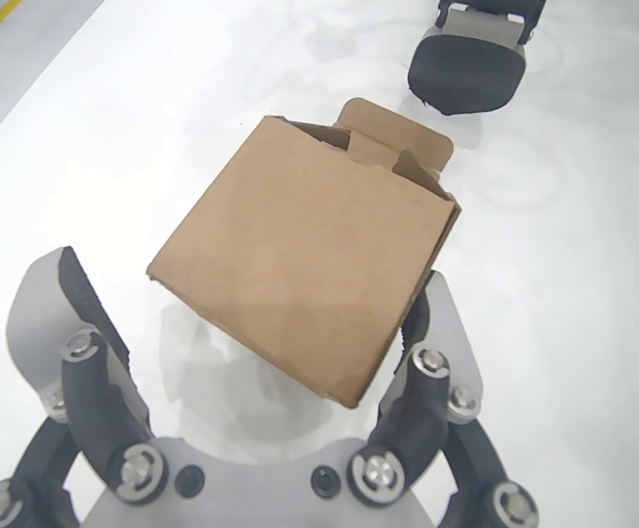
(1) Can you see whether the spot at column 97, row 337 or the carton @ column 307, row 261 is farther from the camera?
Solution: carton @ column 307, row 261
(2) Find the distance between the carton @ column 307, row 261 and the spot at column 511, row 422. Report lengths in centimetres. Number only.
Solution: 14.9
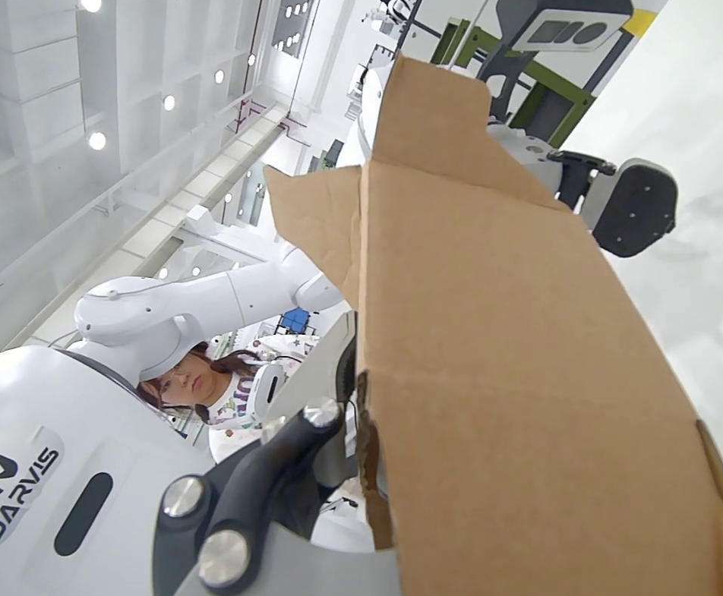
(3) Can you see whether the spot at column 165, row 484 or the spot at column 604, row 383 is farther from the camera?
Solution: spot at column 165, row 484
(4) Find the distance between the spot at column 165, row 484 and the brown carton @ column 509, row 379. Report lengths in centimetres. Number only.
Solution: 41.6
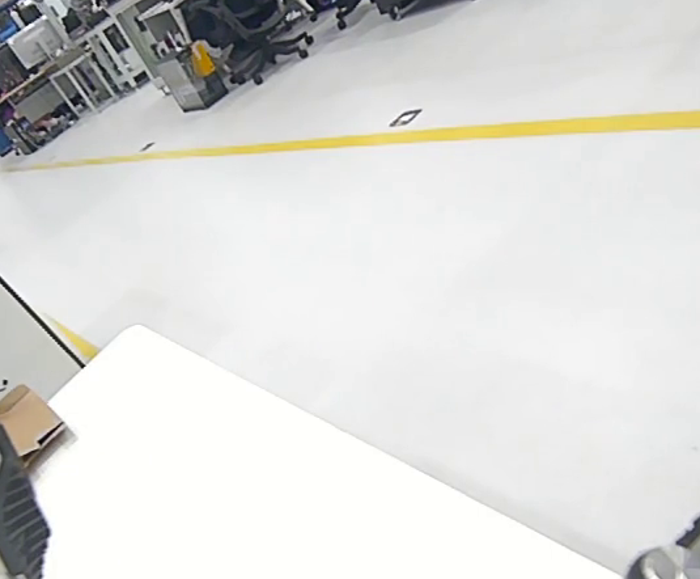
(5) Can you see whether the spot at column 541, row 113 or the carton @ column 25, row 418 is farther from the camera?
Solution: spot at column 541, row 113
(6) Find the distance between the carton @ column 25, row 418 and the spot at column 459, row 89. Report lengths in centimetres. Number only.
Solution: 253.6
